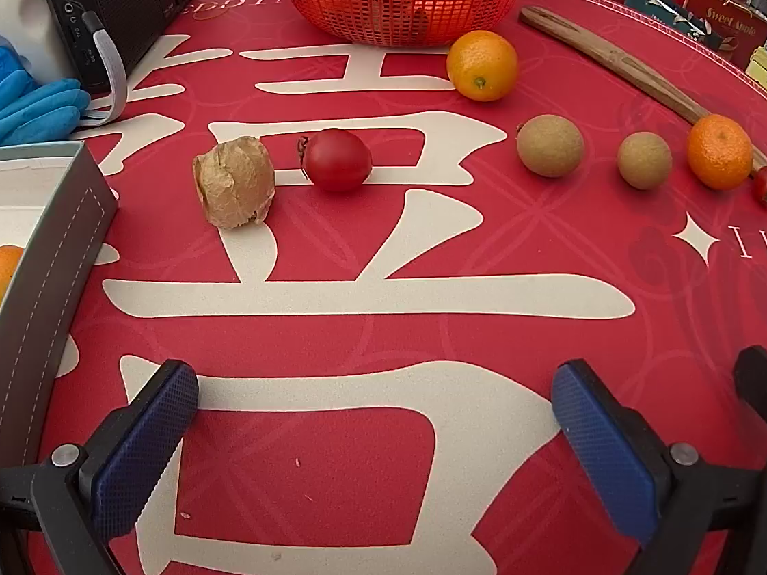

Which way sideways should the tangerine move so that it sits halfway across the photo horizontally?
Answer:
left
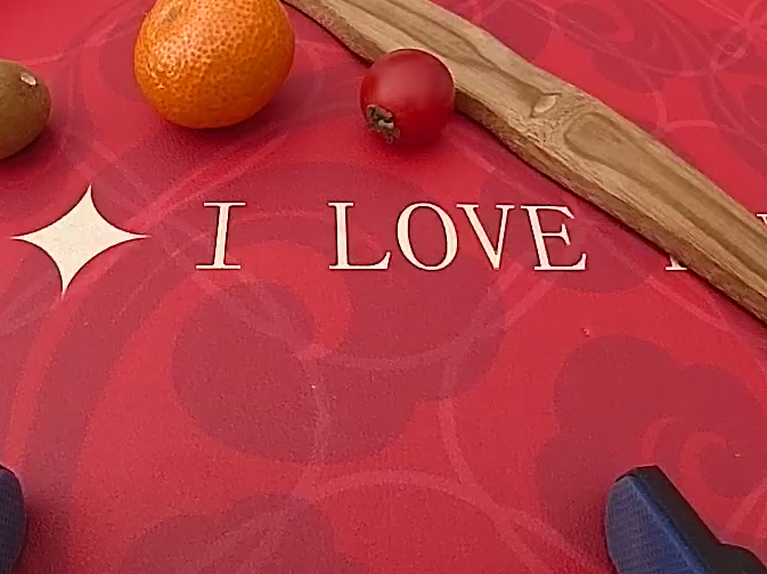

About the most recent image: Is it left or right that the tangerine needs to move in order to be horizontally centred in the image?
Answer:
right
